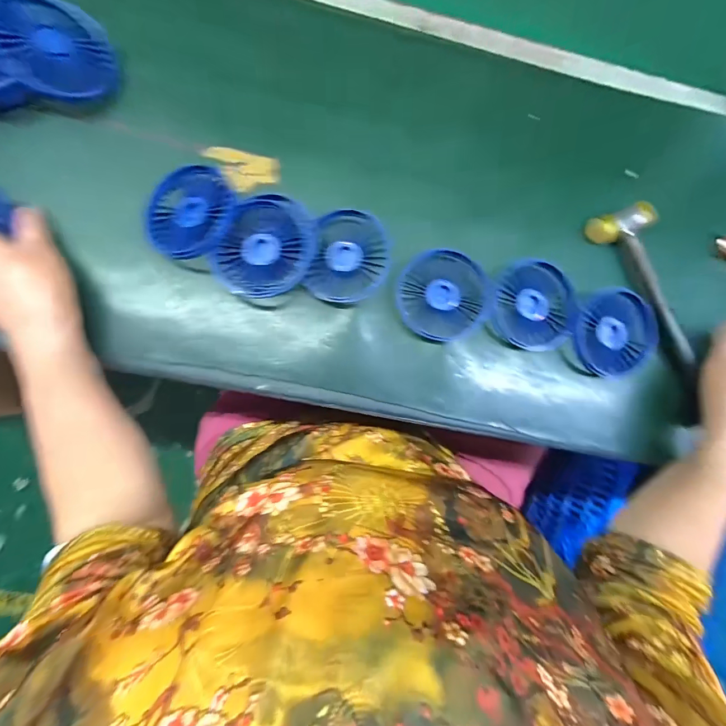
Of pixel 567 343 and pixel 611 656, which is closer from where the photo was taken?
pixel 611 656

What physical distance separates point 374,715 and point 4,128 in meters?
0.51

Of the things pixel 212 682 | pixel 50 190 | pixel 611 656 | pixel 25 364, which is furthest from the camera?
pixel 50 190

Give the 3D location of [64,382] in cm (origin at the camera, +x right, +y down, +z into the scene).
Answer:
(-24.8, 1.6, 30.3)

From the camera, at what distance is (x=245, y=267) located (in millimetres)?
327

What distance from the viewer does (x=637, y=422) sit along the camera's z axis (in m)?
0.39

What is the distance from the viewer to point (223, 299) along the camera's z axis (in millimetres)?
341

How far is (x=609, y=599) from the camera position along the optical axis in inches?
13.11

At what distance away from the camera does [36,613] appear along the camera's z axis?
0.20 meters

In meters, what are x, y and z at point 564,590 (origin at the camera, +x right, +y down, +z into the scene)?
(0.138, 0.157, 0.252)

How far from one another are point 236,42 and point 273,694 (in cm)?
53.3

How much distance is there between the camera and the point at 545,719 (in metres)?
0.17

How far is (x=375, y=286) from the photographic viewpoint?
1.127ft

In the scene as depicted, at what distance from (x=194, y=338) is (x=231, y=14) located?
0.33 meters

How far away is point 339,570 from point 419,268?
0.26 m

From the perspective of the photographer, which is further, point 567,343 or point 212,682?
point 567,343

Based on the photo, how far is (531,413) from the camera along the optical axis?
35.6 cm

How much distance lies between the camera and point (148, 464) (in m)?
0.37

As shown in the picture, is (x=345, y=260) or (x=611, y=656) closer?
(x=611, y=656)

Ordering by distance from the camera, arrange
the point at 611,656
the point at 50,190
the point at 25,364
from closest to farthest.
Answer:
the point at 611,656 < the point at 25,364 < the point at 50,190

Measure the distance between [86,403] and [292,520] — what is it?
0.732ft

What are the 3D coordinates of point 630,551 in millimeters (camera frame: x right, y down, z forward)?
(256, 180, 349)

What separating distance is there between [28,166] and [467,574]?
1.677ft
